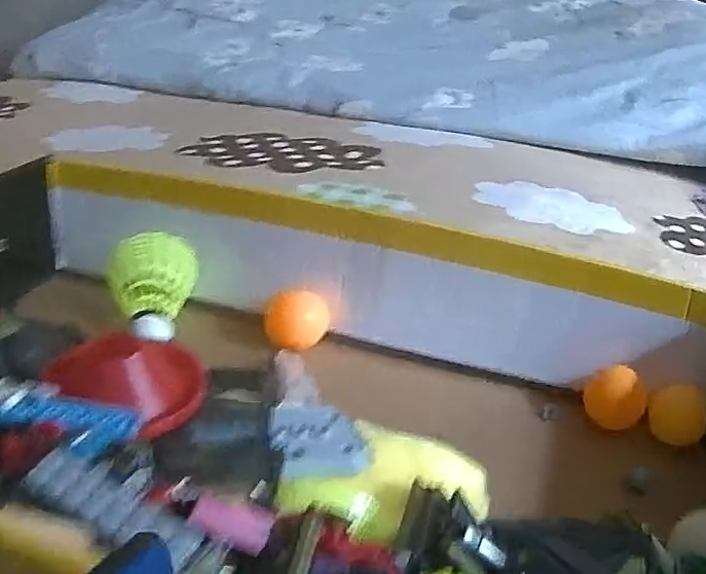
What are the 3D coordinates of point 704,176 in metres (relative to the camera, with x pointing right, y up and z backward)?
(0.559, 0.186, -1.129)

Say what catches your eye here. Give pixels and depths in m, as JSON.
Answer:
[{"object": "shuttlecock", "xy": [152, 277], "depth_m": 0.487}]

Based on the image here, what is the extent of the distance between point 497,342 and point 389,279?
0.264 feet

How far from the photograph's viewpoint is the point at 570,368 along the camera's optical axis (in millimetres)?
478

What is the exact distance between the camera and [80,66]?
1.350 metres

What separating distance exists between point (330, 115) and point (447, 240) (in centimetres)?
77.7

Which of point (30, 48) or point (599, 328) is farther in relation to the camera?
point (30, 48)

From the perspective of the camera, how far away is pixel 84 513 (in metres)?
0.219

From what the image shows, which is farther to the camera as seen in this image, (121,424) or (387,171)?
(387,171)

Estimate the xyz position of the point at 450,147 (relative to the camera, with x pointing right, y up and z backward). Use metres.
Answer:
(0.137, 0.198, -1.066)

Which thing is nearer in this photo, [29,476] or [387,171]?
[29,476]

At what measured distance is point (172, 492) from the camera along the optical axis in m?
0.243

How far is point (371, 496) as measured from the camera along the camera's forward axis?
0.968 feet

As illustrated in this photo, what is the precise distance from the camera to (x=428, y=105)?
117.1 centimetres

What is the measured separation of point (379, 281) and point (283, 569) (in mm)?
296

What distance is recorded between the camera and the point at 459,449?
42.4 cm

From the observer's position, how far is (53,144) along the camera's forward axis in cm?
97.7

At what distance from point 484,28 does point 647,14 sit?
0.303m
